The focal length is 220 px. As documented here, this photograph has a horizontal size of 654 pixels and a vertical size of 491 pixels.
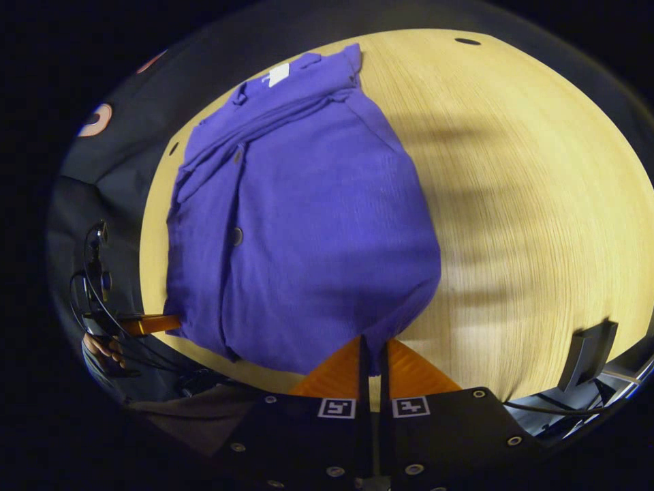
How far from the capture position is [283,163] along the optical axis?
212mm

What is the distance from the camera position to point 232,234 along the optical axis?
22.3 centimetres

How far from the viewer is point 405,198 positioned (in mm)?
155

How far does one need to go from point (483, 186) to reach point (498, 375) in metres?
0.18

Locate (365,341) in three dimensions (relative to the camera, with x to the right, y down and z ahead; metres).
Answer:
(0.023, 0.071, 0.129)

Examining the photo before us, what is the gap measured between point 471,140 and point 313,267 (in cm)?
19.5

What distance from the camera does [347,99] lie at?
197 millimetres

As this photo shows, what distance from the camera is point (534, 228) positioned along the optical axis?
11.1 cm

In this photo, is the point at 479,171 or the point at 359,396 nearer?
the point at 359,396

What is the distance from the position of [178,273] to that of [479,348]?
364 millimetres

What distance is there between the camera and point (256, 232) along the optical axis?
0.21 m

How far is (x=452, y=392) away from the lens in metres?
0.06

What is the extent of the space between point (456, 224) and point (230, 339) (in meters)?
0.25

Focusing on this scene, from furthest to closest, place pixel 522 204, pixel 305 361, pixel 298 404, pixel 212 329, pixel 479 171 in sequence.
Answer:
pixel 212 329, pixel 305 361, pixel 479 171, pixel 522 204, pixel 298 404

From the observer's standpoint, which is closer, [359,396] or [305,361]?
[359,396]

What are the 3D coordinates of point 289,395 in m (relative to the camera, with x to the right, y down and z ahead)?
(-0.019, 0.069, 0.069)

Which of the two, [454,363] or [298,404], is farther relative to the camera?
[454,363]

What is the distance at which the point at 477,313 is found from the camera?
0.409 feet

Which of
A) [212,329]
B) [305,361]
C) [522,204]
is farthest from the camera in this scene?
[212,329]

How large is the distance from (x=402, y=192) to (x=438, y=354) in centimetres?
14.6

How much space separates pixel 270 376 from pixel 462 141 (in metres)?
0.34

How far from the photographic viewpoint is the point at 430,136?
166 mm

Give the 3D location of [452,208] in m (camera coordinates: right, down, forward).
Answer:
(0.096, -0.034, 0.147)
